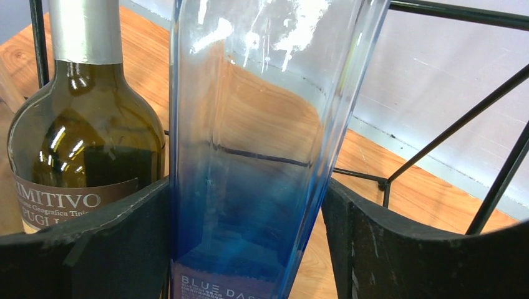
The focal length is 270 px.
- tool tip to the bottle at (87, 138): 8.4 cm
